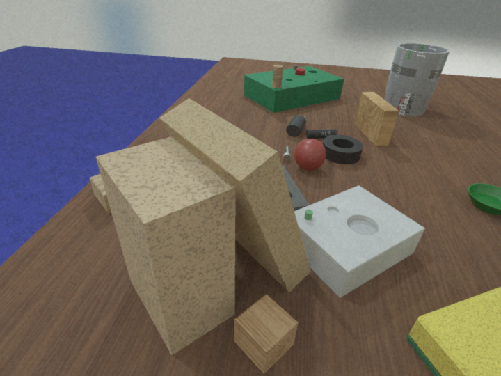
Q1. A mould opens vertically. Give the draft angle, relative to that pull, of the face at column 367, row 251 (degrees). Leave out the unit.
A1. 90

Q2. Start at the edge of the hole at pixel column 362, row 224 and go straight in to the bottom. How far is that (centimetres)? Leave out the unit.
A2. 0.6

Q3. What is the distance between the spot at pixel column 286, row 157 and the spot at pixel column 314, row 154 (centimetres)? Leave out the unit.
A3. 5.6

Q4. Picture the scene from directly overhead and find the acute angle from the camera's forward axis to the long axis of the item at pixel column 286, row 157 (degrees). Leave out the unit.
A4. 5

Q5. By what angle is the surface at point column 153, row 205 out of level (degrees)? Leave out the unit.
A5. 0

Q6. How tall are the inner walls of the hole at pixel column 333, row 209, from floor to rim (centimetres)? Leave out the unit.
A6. 0.3

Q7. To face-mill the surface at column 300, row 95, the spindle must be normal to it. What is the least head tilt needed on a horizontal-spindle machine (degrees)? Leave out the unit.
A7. 0

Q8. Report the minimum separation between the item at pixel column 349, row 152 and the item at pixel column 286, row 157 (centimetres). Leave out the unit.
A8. 5.0

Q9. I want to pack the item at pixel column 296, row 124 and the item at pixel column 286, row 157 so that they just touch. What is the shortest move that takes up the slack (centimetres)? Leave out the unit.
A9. 5.1

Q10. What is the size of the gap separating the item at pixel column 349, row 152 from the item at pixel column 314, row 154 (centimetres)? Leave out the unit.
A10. 2.0

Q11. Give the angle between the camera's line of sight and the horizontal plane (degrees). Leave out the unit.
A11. 35

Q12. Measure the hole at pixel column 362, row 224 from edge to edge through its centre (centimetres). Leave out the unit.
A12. 2.9

